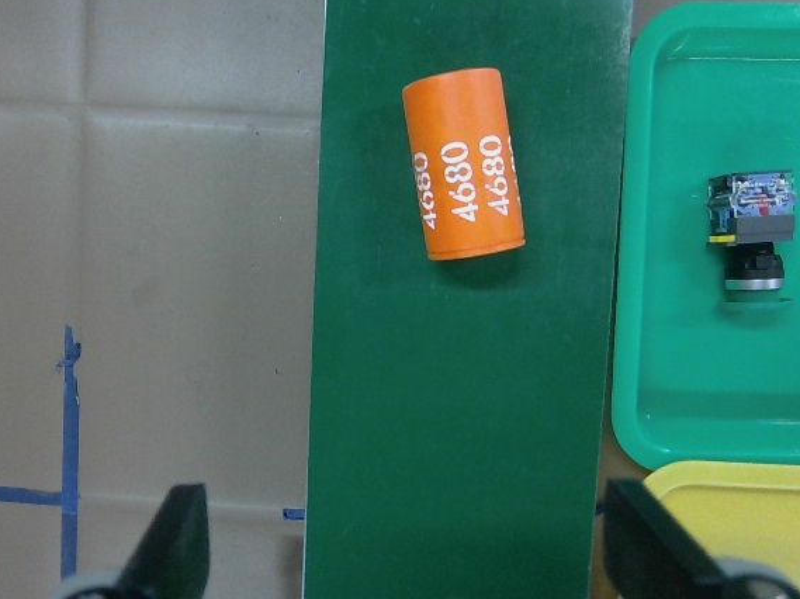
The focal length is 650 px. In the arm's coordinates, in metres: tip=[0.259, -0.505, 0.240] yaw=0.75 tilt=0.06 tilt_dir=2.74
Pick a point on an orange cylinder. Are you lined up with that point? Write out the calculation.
Orange cylinder: at (466, 176)
Going straight down, the gripper lands at: (388, 365)
Error right in the picture ≈ 0.035 m
Error up in the picture ≈ 0.092 m
Picture right, in the arm's axes = (cos(yaw), sin(yaw)) = (cos(0.75), sin(0.75)) = (0.732, 0.682)
Picture up, in the arm's axes = (-sin(yaw), cos(yaw)) = (-0.682, 0.732)
Move = error right × picture right + error up × picture up = 0.035 × (0.732, 0.682) + 0.092 × (-0.682, 0.732) = (-0.037, 0.091) m
Target = tip + move = (0.259, -0.505) + (-0.037, 0.091) = (0.222, -0.414) m
Length of the move = √((-0.037)² + 0.091²) = 0.098 m
Lined up (within 0.02 m)? 0.098 ≥ 0.02, so no
